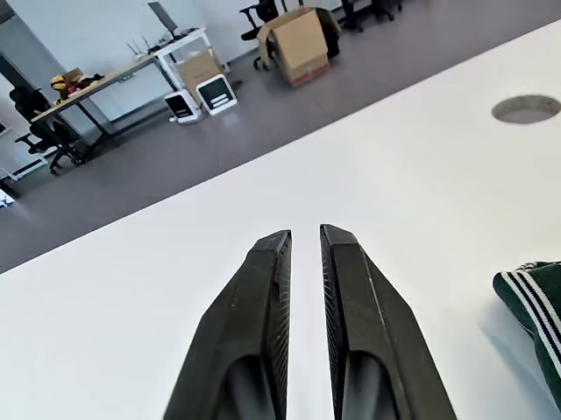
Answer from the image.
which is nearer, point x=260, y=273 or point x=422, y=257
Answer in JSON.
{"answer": "point x=260, y=273"}
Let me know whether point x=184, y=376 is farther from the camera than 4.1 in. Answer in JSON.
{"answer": false}
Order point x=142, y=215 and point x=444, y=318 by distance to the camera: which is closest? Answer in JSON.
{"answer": "point x=444, y=318"}
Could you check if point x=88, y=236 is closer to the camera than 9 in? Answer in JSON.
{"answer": false}
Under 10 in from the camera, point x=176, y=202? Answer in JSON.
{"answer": false}
